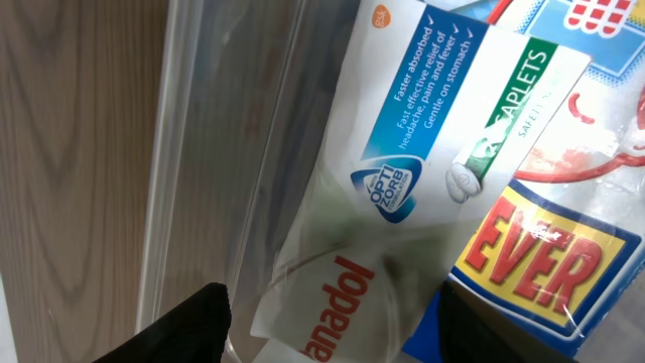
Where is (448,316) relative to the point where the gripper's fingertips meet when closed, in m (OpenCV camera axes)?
(0.034, 0.001, -0.010)

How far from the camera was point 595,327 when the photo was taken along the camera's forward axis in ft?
0.341

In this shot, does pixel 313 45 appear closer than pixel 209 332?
No

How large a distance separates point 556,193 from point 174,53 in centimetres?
18.0

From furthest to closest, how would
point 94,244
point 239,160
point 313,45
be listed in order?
1. point 94,244
2. point 239,160
3. point 313,45

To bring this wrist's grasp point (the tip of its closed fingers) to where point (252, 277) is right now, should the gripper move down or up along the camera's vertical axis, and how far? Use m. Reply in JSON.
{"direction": "down", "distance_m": 0.023}

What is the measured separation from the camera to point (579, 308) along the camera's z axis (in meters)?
0.103

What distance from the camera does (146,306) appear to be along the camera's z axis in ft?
0.773

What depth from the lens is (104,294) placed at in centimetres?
25.0

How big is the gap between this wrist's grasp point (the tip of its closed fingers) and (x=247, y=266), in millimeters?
108

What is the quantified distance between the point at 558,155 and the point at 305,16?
0.111 metres

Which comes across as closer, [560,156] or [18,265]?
[560,156]

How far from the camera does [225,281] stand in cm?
20.2

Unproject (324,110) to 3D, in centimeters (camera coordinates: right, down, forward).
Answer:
(0.0, -3.3, 15.1)

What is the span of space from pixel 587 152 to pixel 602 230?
25mm

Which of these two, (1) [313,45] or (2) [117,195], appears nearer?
(1) [313,45]

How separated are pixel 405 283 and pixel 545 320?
0.057 meters

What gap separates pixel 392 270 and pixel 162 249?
0.579 ft

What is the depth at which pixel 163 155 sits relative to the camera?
0.192 metres

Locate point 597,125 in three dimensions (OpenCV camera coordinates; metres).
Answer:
(0.075, -0.016, 0.089)

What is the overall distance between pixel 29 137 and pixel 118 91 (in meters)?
0.098

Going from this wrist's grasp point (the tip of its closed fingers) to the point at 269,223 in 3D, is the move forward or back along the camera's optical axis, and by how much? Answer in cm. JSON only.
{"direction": "forward", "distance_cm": 8.3}

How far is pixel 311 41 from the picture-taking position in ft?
0.475

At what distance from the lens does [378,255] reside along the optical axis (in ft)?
0.295

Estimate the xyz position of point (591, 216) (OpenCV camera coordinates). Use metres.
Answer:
(0.079, 0.010, 0.096)

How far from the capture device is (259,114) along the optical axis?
0.163 meters

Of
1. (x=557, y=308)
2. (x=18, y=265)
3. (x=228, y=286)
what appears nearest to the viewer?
(x=557, y=308)
